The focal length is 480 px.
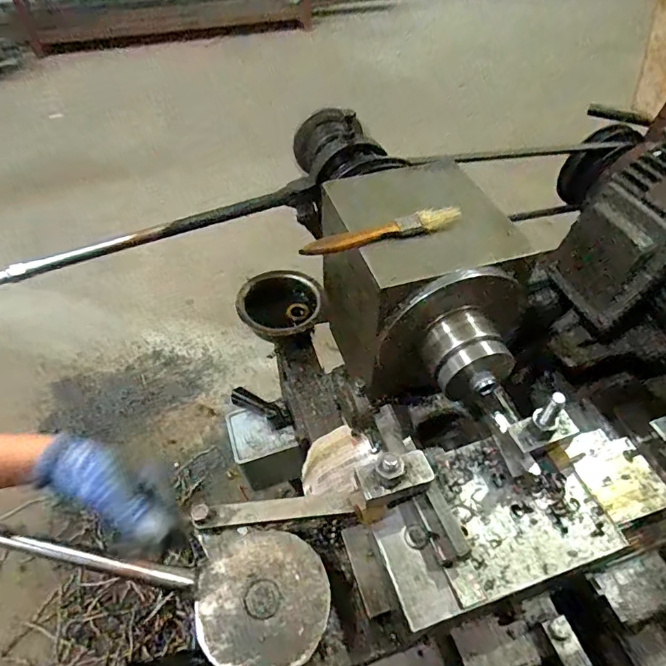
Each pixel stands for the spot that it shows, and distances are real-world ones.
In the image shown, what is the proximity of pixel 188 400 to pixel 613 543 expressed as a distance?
1.38m

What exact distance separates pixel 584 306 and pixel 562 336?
0.07 m

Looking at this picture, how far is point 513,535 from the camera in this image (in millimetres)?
363

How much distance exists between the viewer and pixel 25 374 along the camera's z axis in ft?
5.32

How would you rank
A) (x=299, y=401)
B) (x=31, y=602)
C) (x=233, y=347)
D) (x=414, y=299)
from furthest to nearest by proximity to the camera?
1. (x=233, y=347)
2. (x=31, y=602)
3. (x=299, y=401)
4. (x=414, y=299)

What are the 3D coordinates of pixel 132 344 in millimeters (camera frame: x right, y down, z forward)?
(-707, 40, 1697)

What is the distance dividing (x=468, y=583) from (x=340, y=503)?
112mm

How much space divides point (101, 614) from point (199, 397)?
2.076ft

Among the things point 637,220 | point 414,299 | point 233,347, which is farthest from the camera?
point 233,347

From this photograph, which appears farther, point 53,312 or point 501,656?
point 53,312

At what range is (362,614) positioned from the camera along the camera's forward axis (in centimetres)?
37.8

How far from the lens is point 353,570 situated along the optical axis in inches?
15.37

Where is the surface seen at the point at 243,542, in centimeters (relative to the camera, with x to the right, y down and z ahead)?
(-7.2, 16.9, 38.7)

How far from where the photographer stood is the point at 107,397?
63.12 inches

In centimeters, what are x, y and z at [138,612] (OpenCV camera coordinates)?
(-45.5, 65.4, 112.2)

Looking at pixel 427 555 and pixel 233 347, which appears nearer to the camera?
pixel 427 555

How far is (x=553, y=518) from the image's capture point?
0.37 m

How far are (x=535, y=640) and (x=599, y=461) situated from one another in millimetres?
168

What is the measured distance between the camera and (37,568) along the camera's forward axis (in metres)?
1.19

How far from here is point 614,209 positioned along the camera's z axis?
54.3 centimetres

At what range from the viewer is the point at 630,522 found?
41.0 cm

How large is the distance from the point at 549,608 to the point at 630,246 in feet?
1.25

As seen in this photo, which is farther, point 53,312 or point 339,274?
point 53,312
